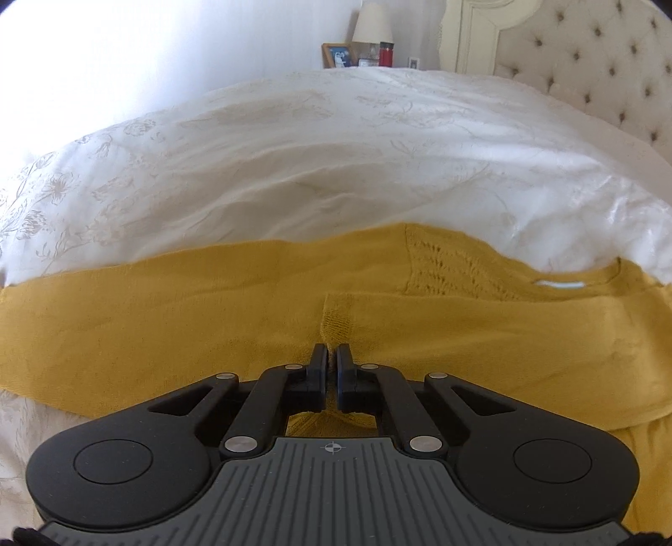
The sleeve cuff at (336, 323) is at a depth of 16.5 cm.
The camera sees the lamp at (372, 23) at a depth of 110.1 cm.
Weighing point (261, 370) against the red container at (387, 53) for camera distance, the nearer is point (261, 370).
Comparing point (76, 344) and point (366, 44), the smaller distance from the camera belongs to point (76, 344).
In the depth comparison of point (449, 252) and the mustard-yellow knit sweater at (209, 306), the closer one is the mustard-yellow knit sweater at (209, 306).
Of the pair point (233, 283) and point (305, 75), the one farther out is point (305, 75).
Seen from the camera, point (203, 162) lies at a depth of 31.8 cm.
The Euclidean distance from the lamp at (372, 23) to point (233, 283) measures 155.0 cm.
